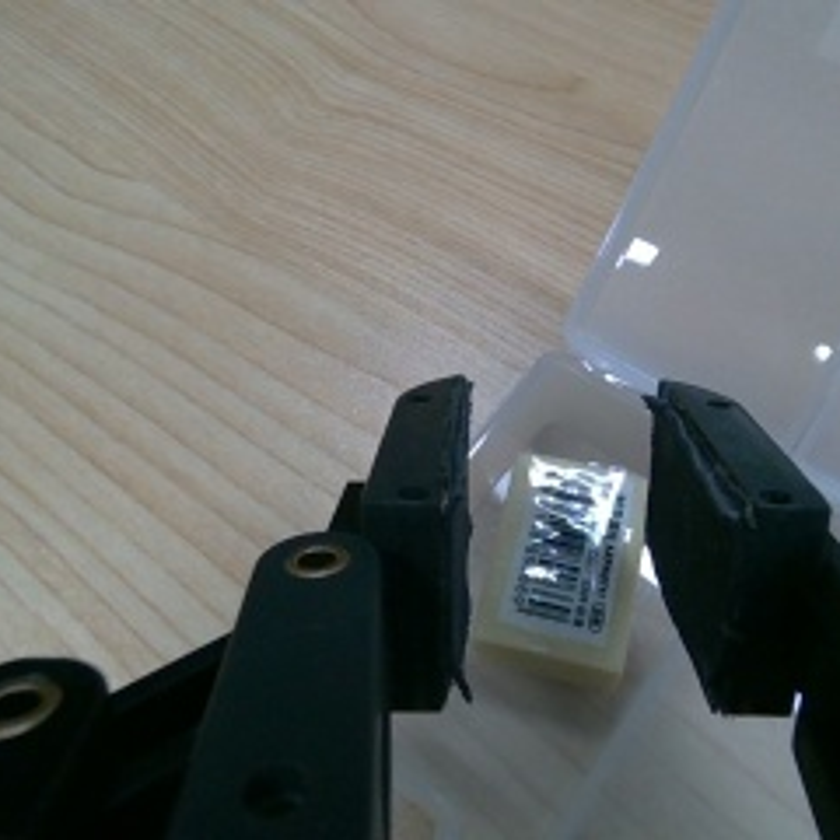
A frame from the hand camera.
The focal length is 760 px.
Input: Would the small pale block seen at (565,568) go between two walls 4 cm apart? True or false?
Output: true
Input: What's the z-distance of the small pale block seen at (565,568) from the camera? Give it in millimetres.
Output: 94 mm.
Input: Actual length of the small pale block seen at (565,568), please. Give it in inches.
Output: 1.0 in end to end.
